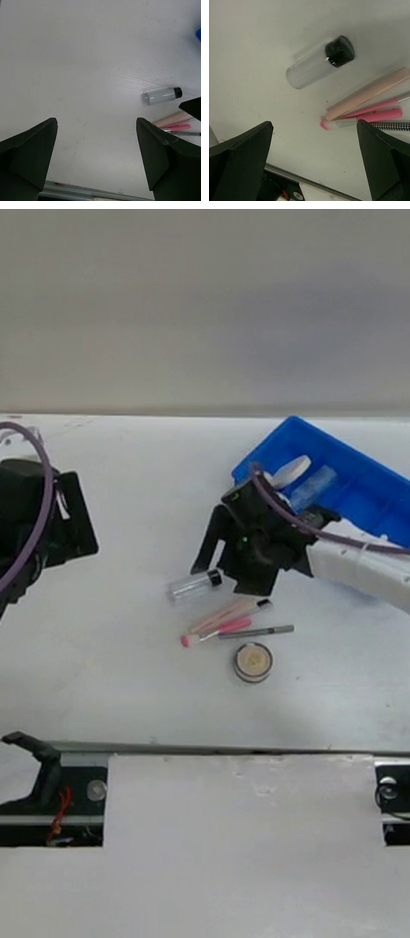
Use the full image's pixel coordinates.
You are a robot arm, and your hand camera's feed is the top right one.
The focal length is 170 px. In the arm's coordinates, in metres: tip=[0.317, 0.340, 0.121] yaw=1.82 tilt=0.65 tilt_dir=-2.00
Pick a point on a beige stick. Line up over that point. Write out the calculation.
Beige stick: pixel (369, 93)
Spot straight below the gripper: (351, 88)
Gap right in the picture ≈ 0.025 m
Gap up in the picture ≈ 0.001 m
Picture right, in the arm's axes = (cos(yaw), sin(yaw)) = (cos(1.82), sin(1.82)) = (-0.247, 0.969)
Picture up, in the arm's axes = (-sin(yaw), cos(yaw)) = (-0.969, -0.247)
Move = gap right × picture right + gap up × picture up = 0.025 × (-0.247, 0.969) + 0.001 × (-0.969, -0.247) = (-0.007, 0.024) m
Goal = tip + move = (0.317, 0.340) + (-0.007, 0.024) = (0.310, 0.364) m
Length of the move = √((-0.007)² + 0.024²) = 0.025 m
Lined up before moving (within 0.02 m)? 0.025 ≥ 0.02, so no
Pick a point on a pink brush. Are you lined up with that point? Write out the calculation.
Pink brush: pixel (374, 106)
Spot straight below the gripper: (351, 88)
Gap right in the picture ≈ 0.032 m
Gap up in the picture ≈ -0.019 m
Picture right, in the arm's axes = (cos(yaw), sin(yaw)) = (cos(1.82), sin(1.82)) = (-0.247, 0.969)
Picture up, in the arm's axes = (-sin(yaw), cos(yaw)) = (-0.969, -0.247)
Move = gap right × picture right + gap up × picture up = 0.032 × (-0.247, 0.969) + (-0.019) × (-0.969, -0.247) = (0.011, 0.036) m
Goal = tip + move = (0.317, 0.340) + (0.011, 0.036) = (0.328, 0.376) m
Length of the move = √(0.011² + 0.036²) = 0.038 m
Lined up (within 0.02 m)? 0.038 ≥ 0.02, so no
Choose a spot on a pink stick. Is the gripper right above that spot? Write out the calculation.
Pink stick: pixel (374, 115)
Spot straight below the gripper: (351, 88)
Gap right in the picture ≈ 0.035 m
Gap up in the picture ≈ -0.030 m
Picture right, in the arm's axes = (cos(yaw), sin(yaw)) = (cos(1.82), sin(1.82)) = (-0.247, 0.969)
Picture up, in the arm's axes = (-sin(yaw), cos(yaw)) = (-0.969, -0.247)
Move = gap right × picture right + gap up × picture up = 0.035 × (-0.247, 0.969) + (-0.030) × (-0.969, -0.247) = (0.020, 0.041) m
Goal = tip + move = (0.317, 0.340) + (0.020, 0.041) = (0.337, 0.381) m
Length of the move = √(0.020² + 0.041²) = 0.046 m
Lined up (within 0.02 m)? 0.046 ≥ 0.02, so no
